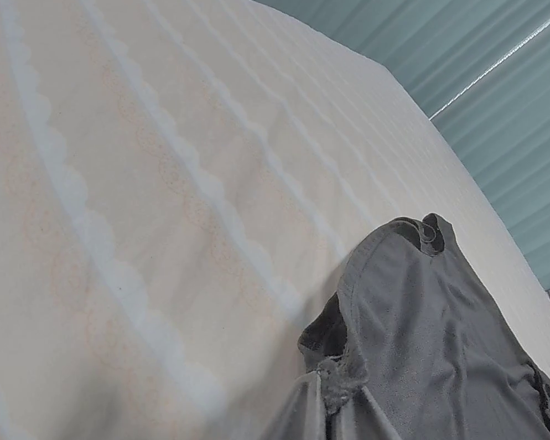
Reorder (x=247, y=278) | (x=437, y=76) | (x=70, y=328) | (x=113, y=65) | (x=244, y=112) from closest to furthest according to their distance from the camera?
(x=70, y=328), (x=247, y=278), (x=113, y=65), (x=244, y=112), (x=437, y=76)

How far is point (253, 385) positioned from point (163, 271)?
7.1cm

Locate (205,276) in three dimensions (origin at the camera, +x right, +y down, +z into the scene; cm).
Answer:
(-3.7, 2.9, 15.0)

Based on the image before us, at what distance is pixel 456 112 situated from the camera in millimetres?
1290

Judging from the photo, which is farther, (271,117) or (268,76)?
(268,76)

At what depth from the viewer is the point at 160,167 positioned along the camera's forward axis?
169 mm

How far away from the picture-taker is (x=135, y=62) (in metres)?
0.204

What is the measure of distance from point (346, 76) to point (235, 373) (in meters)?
0.613

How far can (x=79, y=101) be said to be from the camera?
157mm

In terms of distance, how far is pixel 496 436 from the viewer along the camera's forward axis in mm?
195

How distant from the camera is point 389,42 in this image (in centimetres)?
137.1

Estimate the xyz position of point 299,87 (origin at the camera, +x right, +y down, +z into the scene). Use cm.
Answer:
(2.8, -17.7, 36.3)

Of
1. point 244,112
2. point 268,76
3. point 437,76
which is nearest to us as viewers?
point 244,112

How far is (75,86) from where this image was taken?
0.159m

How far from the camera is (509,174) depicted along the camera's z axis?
121.4 cm

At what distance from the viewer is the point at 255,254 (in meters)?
0.177

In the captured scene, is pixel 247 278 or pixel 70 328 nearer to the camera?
pixel 70 328

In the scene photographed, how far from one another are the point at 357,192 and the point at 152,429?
0.268m

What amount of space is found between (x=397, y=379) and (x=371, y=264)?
9.5cm

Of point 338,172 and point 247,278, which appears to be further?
point 338,172

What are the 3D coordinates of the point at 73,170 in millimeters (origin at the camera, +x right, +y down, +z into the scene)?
(-105, -26, 135)

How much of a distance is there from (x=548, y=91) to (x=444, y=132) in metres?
0.612

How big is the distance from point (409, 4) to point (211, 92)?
1638 millimetres
